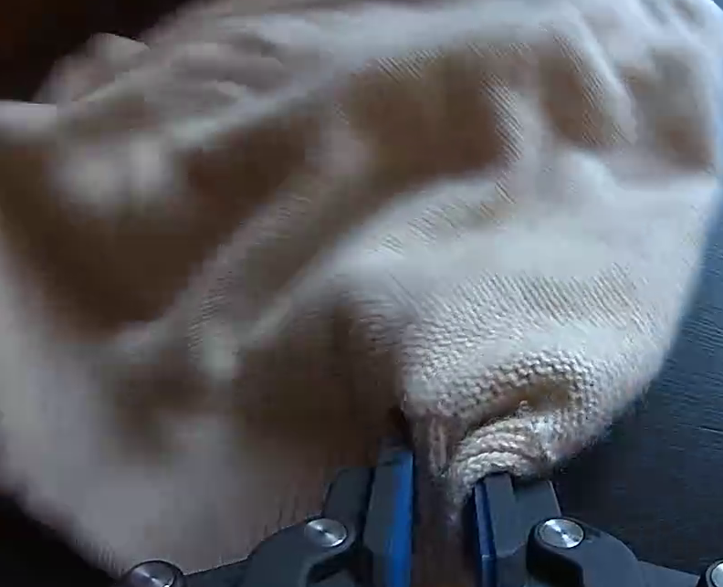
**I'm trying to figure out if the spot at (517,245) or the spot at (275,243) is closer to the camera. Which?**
The spot at (517,245)

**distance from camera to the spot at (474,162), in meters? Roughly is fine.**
Approximately 0.17 m

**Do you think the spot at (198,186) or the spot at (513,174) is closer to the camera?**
The spot at (513,174)

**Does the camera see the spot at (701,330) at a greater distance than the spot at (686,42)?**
No

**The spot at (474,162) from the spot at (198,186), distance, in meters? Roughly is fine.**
Approximately 0.11 m

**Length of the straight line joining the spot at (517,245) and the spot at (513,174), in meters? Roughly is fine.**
Approximately 0.03 m

